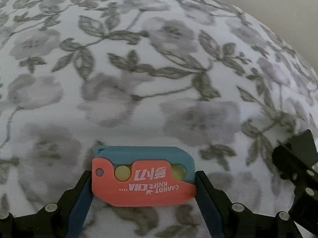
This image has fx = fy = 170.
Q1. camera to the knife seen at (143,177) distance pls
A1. 108 mm.

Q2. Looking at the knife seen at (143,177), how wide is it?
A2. 40 mm.

